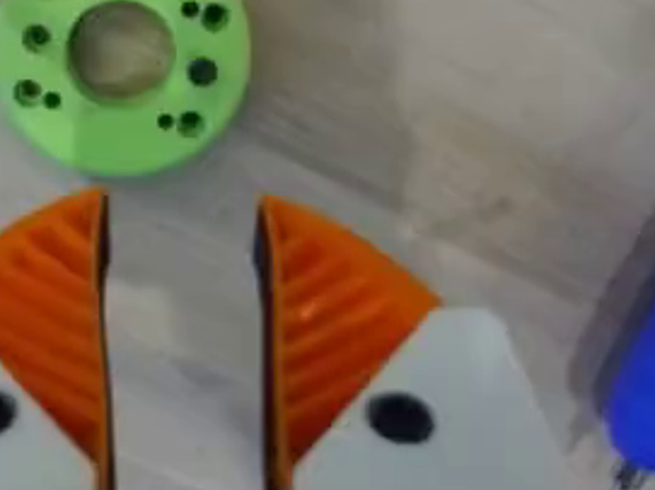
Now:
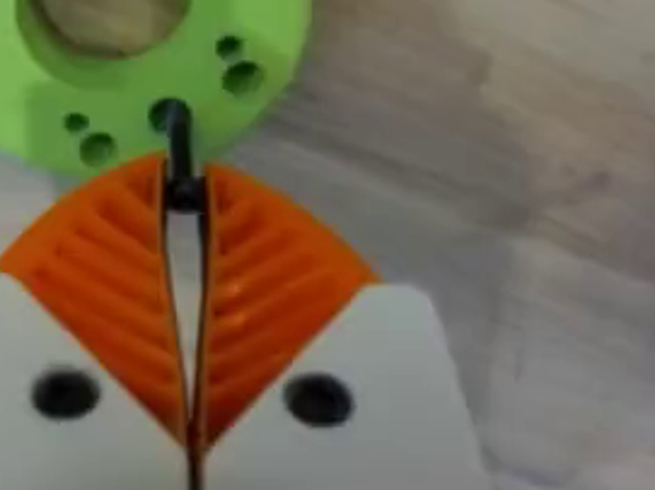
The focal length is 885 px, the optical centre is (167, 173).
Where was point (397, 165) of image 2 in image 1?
[363, 184]
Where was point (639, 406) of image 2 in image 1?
[548, 405]
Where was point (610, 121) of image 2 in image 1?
[506, 159]
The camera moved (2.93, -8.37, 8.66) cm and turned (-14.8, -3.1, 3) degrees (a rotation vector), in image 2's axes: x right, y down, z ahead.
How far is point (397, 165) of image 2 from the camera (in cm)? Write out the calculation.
Same point in image 1: (363, 184)
Lens distortion: small
Without the rotation = (363, 184) rotated by (14.8, 3.1, -3) degrees = (416, -63)
Shift in y = -63 − 165 = -228 px
Pixels from centre = -63 − 173 = -236 px
Depth = (focal length × move down − pixels from centre × move ahead) ÷ shift = (885 × (-8.37) − (-236) × 8.66) ÷ (-228) = (-7407.45 − (-2043.76)) ÷ (-228) = -5363.69 ÷ (-228) = 23.5 cm
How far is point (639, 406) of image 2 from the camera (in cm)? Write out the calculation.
Same point in image 1: (548, 405)
Lens distortion: small
Without the rotation = (548, 405) rotated by (14.8, 3.1, -3) degrees = (599, 153)
Shift in y = 153 − 406 = -253 px
Pixels from centre = 153 − 173 = -20 px
Depth = (focal length × move down − pixels from centre × move ahead) ÷ shift = (885 × (-8.37) − (-20) × 8.66) ÷ (-253) = (-7407.45 − (-173.2)) ÷ (-253) = -7234.25 ÷ (-253) = 28.6 cm
